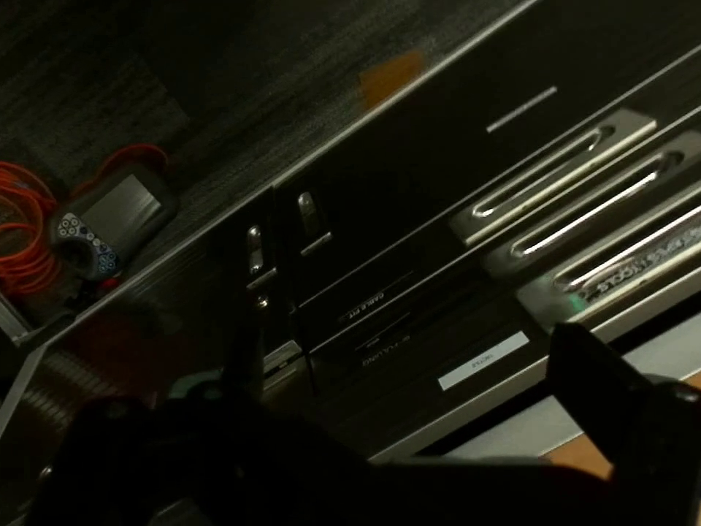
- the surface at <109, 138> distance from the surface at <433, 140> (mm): 700
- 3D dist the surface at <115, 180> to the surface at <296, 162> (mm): 389
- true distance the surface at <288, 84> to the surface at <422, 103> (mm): 338
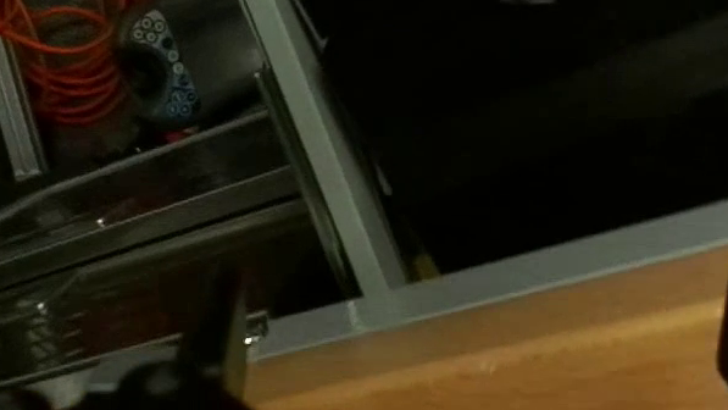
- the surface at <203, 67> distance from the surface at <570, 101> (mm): 938
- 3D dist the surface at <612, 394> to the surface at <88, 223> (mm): 426
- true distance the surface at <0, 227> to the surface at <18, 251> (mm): 470
